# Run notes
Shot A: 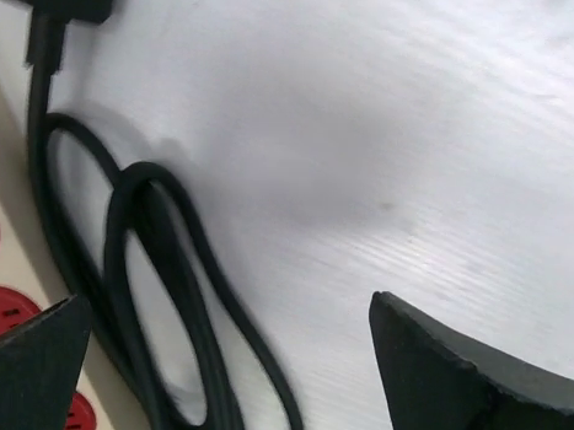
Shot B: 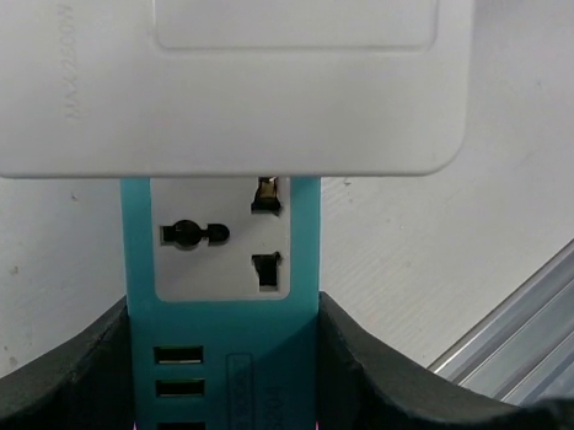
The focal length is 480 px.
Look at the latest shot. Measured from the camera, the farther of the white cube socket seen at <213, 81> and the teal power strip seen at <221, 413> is the teal power strip.
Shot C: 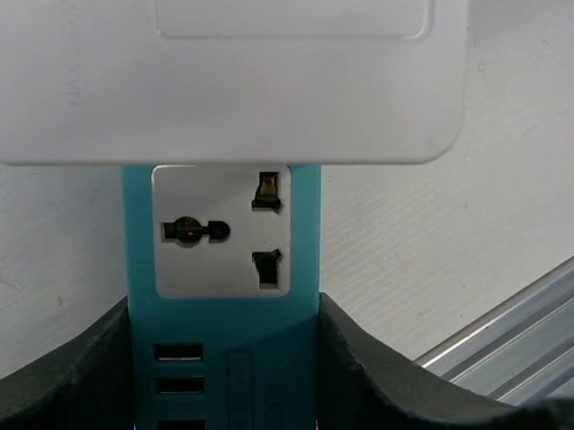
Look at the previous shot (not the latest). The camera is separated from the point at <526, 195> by twenty-eight centimetres.
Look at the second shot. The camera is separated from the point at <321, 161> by eight centimetres.
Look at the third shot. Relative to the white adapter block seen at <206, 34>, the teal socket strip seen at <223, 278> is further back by four centimetres.
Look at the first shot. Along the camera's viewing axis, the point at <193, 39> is seventeen centimetres out.
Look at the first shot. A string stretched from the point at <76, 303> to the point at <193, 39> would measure ten centimetres.
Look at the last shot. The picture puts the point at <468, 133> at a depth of twenty centimetres.
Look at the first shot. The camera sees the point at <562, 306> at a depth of twenty centimetres.
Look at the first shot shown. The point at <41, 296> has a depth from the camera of seventeen centimetres.
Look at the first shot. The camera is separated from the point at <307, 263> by twenty centimetres.
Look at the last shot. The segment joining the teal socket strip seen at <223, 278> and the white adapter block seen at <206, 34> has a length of six centimetres.
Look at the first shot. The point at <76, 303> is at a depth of thirteen centimetres.
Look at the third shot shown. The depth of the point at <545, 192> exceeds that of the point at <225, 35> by fifteen centimetres.
